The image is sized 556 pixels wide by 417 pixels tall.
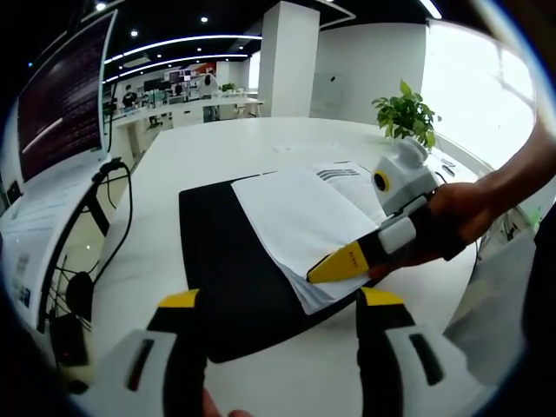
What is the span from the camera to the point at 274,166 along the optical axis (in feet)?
1.487

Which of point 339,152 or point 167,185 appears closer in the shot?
point 167,185

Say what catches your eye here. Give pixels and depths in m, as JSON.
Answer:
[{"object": "green potted plant", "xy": [406, 113], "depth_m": 0.675}]

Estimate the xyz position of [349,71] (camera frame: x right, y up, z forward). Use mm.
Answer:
(1176, 2329, 2294)

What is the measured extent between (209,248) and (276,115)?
9.426ft

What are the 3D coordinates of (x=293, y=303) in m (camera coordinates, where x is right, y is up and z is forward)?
(0.014, -0.106, 0.185)

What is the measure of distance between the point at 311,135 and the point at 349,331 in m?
0.745

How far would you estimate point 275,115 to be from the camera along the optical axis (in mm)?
2650

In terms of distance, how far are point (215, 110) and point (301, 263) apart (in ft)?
15.716

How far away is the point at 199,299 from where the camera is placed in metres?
0.094

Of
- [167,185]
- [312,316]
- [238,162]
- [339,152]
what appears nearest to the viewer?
[312,316]

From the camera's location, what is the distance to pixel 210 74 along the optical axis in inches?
128.47

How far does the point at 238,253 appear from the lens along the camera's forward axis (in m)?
0.235

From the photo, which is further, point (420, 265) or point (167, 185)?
point (167, 185)

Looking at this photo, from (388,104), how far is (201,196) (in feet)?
3.360

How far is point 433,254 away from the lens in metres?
0.145

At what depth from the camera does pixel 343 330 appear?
0.522 feet

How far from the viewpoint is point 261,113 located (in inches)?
111.35
